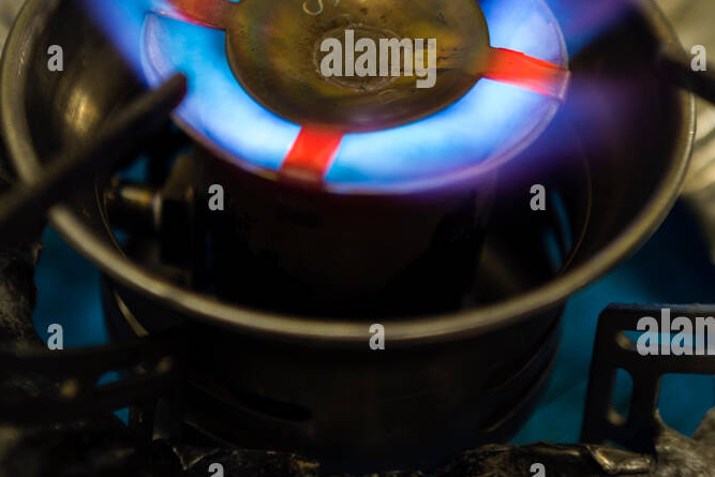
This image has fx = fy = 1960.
[request] Report the point-to-point distance between the metal bowl near (338, 356) and the metal rod near (29, 203). No need to be exact.
[reply] roughly 4 cm
[request] what's the real distance the brass burner cap near (358, 40) to the surface at (315, 301)
No need to be exact.
[reply] roughly 3 cm
[request] Checking: how far is the brass burner cap from my camera right now? No need to be exact.
[reply] roughly 19 cm
[request] Any idea how far the surface at (696, 318) is from the surface at (441, 433)? No need to be exact.
[reply] roughly 3 cm
